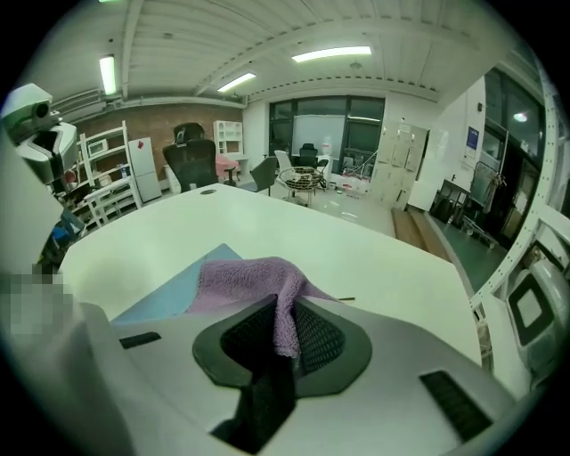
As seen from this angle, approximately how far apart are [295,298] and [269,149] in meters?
5.08

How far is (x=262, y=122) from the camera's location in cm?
366.9

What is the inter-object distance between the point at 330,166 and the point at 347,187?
664 millimetres

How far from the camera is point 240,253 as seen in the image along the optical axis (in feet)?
0.61

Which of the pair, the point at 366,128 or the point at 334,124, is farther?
the point at 334,124

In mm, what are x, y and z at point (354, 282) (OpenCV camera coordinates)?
(84, 65, 150)

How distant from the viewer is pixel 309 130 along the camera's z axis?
332.9 centimetres

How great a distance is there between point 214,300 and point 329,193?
334.1cm

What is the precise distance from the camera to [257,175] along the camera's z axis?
1520mm

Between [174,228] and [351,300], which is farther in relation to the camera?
[174,228]

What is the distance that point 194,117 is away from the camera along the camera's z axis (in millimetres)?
2811

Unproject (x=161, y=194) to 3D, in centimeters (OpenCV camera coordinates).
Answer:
(-326.7, -94.3, 276.5)

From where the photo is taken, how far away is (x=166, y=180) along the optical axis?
2877 millimetres

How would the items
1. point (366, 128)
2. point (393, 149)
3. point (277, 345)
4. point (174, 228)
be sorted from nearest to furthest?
1. point (277, 345)
2. point (174, 228)
3. point (393, 149)
4. point (366, 128)

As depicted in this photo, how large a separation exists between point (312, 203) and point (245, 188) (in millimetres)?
1320

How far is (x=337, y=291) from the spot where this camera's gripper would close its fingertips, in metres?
0.07

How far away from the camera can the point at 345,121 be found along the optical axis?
270.9 cm

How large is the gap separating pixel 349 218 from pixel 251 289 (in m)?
2.23

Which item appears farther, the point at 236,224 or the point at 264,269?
the point at 236,224

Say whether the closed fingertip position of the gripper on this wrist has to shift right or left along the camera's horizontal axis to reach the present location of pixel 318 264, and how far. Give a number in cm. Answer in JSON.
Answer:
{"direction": "right", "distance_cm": 5.1}

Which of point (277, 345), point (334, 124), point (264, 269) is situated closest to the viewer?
point (277, 345)

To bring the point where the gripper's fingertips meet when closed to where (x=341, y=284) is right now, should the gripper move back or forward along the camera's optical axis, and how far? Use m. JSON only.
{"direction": "forward", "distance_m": 0.042}

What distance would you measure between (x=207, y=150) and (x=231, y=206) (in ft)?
3.19

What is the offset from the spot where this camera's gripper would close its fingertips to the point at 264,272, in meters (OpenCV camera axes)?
(-0.013, -0.013, 0.016)

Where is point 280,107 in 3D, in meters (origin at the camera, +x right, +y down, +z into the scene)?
(-0.173, -3.933, 3.436)

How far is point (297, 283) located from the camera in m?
0.11

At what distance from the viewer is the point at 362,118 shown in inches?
96.78
